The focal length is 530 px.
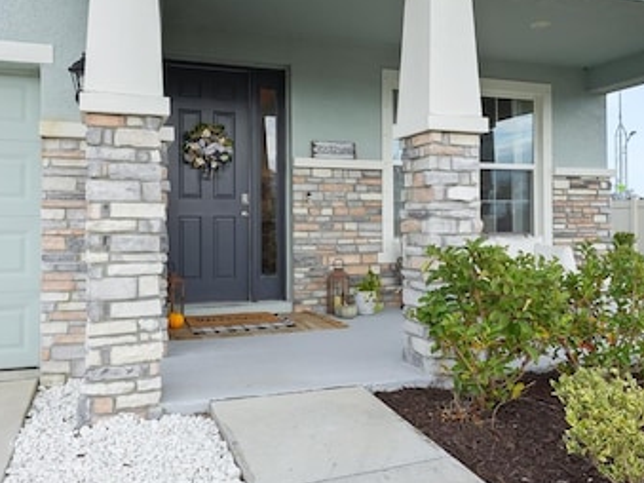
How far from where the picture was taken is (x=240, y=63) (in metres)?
5.05

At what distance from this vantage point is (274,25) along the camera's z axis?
4.83m

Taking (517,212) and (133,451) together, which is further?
(517,212)

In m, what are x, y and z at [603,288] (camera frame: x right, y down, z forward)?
(1.65, 0.27, 3.29)

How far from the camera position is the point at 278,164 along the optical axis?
540 cm

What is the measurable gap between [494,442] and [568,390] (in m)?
0.57

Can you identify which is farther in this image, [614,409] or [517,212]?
[517,212]

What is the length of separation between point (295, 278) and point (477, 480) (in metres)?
3.19

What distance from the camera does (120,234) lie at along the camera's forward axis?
8.81 ft

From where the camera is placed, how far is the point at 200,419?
2858 millimetres

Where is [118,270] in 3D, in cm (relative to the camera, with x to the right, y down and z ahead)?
(-105, 15, 269)

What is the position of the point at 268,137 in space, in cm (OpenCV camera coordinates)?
(-56, -106, 537)

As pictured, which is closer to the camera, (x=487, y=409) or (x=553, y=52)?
(x=487, y=409)

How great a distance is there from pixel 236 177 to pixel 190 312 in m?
1.38

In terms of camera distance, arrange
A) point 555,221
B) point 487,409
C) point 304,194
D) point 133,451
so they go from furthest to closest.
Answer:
1. point 555,221
2. point 304,194
3. point 487,409
4. point 133,451

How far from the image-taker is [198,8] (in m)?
4.40

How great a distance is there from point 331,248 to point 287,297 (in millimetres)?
660

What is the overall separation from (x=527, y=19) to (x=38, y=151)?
427cm

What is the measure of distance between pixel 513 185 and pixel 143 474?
5417mm

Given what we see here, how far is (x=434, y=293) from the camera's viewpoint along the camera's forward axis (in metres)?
3.06

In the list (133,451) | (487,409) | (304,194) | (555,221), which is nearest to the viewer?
(133,451)

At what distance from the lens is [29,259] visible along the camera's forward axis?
368 centimetres

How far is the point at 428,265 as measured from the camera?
3.31 meters
